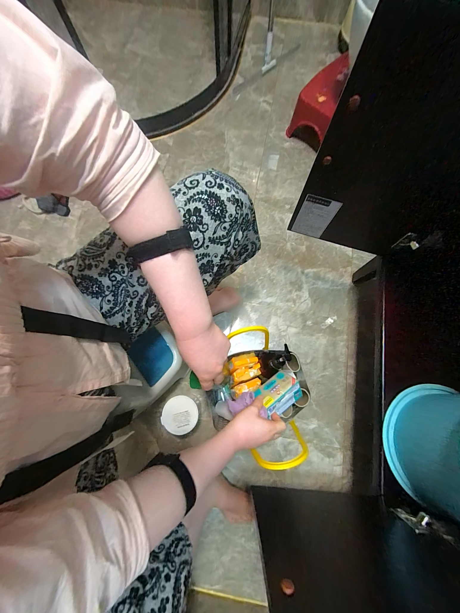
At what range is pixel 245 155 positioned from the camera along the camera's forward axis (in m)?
0.994

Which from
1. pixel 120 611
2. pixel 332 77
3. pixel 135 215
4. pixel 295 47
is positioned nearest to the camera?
pixel 135 215

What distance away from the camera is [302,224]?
1.949 ft

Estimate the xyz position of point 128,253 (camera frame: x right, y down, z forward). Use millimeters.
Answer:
(-167, -86, 373)

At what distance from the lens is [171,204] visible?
25.7 centimetres

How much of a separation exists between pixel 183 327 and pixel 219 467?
24.9 centimetres

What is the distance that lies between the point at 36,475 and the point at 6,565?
12.8cm

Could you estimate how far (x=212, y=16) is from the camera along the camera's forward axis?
1.265 meters

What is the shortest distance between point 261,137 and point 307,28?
2.154 feet

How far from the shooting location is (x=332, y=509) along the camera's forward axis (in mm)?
453

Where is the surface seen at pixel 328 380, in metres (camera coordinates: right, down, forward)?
(0.319, 0.240, 0.737)

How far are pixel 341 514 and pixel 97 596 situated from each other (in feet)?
1.438

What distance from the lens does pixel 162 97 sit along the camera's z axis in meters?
1.164

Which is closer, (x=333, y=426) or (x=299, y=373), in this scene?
(x=299, y=373)

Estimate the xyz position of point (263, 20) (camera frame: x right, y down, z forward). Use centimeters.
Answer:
(17.6, -151.7, 120.6)

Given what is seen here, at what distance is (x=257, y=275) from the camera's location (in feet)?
2.749

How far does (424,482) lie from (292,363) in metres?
0.339

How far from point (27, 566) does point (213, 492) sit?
20.10 inches

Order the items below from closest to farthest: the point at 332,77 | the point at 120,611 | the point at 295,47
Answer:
the point at 120,611 → the point at 332,77 → the point at 295,47

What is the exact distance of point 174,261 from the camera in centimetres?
26.4

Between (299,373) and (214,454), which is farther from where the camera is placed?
(299,373)

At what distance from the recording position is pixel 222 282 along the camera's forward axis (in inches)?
32.32

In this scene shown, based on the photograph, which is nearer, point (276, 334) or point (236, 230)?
point (236, 230)
